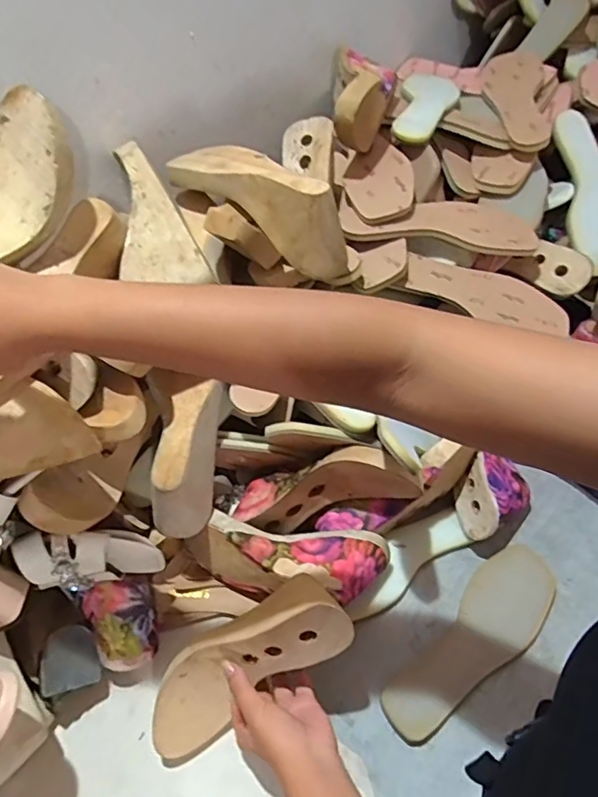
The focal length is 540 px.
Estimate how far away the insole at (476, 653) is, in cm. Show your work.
Endpoints: (542, 558), (402, 739)
Physical size ≈ 24.3 cm
Size in pixels = √((542 - 402)² + (739 - 558)²) = 229 px
Depth = focal length × physical size / size in pixels = 540 × 24.3 / 229 = 57.3 cm
